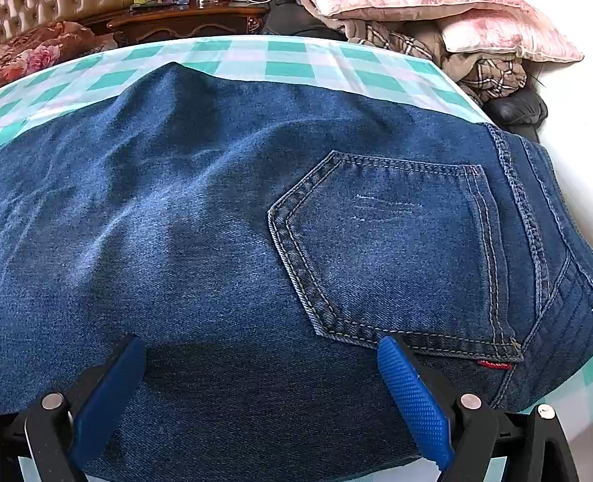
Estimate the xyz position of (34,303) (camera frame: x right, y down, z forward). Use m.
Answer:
(-0.127, 0.029, 0.104)

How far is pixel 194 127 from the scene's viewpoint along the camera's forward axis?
194 millimetres

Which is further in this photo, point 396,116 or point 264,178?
point 396,116

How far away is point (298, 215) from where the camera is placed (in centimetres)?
15.1

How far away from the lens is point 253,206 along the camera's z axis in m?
0.153

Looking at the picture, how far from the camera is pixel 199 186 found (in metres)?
0.158

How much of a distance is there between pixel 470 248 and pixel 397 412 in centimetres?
9.5

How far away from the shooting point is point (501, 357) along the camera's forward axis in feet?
0.354

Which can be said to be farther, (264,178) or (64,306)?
(264,178)

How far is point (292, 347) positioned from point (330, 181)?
9.6 cm

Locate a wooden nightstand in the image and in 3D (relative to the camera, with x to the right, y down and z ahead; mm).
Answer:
(189,21), at (-349, -785, 808)

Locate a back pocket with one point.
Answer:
(384, 252)

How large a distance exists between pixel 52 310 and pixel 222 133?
0.153 metres

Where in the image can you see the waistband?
(556, 252)

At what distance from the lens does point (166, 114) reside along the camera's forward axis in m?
0.195

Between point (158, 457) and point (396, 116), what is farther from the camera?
point (396, 116)

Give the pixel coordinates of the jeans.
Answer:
[163, 237]

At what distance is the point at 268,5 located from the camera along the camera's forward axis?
88.1 cm

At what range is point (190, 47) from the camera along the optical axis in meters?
0.375

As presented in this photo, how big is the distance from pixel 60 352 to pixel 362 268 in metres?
0.142

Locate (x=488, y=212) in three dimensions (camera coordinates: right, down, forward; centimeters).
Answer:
(11.9, -1.9, 15.8)
